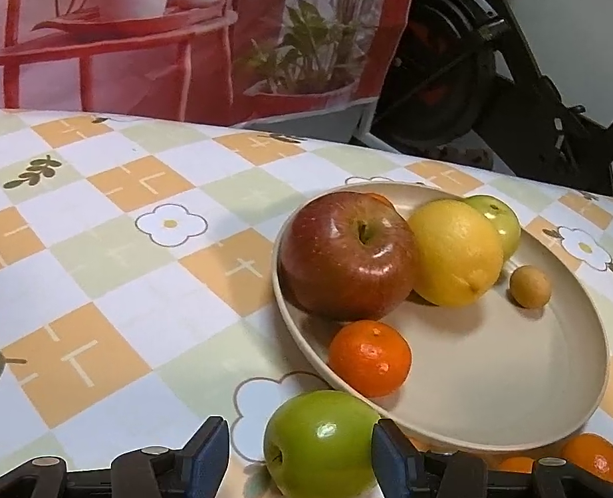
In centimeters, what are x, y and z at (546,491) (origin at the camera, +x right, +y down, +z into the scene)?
(4.5, 4.4, 7.7)

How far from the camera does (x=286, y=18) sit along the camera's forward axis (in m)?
0.94

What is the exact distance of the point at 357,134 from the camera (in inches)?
54.52

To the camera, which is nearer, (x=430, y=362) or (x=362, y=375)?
(x=362, y=375)

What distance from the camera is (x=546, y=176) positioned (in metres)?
1.15

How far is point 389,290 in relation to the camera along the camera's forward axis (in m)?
0.22

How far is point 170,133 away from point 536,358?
0.32 m

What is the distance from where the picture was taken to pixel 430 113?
1.31m

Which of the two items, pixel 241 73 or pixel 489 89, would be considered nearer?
pixel 241 73

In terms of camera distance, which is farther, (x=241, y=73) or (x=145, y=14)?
(x=241, y=73)

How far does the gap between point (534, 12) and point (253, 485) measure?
4.909ft

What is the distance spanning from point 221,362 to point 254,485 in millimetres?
63

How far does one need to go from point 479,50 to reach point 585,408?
112.7 centimetres

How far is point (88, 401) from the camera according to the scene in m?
0.20

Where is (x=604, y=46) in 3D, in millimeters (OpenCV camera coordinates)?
(817, -589, 1117)

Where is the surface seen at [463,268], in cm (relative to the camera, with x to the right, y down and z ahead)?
(7.9, 0.8, 24.1)

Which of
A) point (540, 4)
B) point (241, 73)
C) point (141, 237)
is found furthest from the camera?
point (540, 4)

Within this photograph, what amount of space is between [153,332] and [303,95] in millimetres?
967

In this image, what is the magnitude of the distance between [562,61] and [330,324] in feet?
4.45

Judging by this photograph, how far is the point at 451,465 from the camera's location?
0.317 feet

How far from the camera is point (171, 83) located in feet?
2.77

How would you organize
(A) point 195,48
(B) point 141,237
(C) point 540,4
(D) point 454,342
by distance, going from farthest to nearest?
(C) point 540,4, (A) point 195,48, (B) point 141,237, (D) point 454,342

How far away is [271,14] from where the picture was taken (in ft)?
2.98
